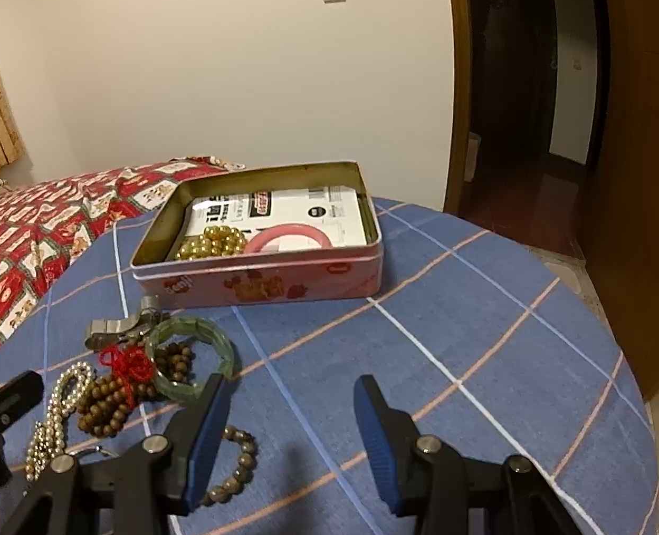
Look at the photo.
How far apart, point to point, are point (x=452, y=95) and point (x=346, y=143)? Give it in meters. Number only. 0.50
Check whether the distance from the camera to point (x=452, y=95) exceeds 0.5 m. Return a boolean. True
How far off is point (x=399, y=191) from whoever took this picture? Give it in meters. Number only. 1.40
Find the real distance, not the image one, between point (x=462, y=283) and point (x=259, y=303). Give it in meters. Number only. 0.16
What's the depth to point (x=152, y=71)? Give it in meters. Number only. 1.25
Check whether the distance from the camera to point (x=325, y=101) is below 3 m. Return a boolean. True
